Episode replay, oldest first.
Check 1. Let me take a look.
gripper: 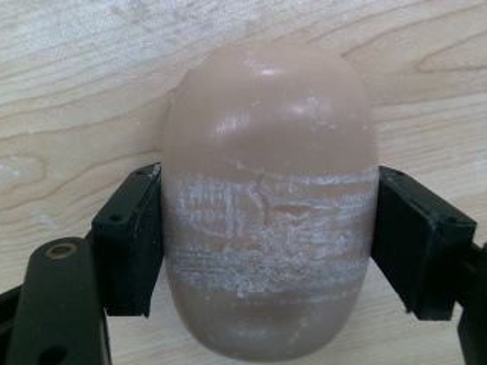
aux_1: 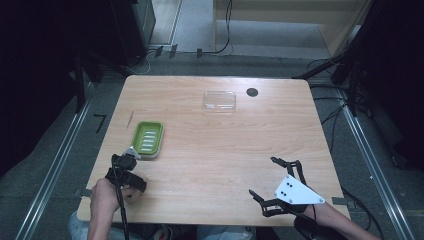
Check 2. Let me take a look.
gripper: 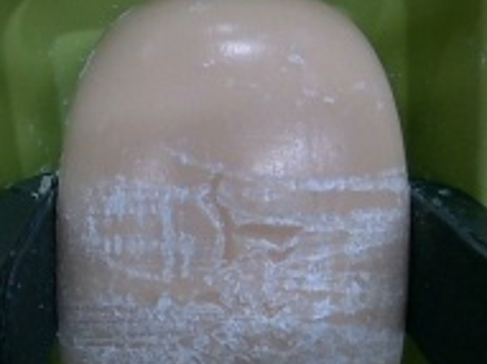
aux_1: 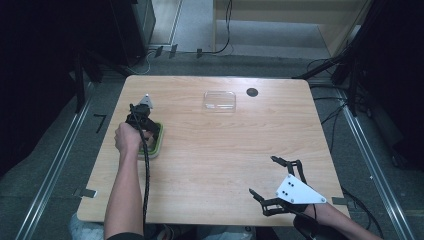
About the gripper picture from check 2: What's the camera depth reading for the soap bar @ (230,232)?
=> It's 72 millimetres away.
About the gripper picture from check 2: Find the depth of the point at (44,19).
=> 99 millimetres.
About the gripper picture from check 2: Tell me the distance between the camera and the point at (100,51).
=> The point at (100,51) sits about 80 millimetres away.
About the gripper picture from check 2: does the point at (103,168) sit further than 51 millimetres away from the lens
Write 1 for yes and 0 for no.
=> 1
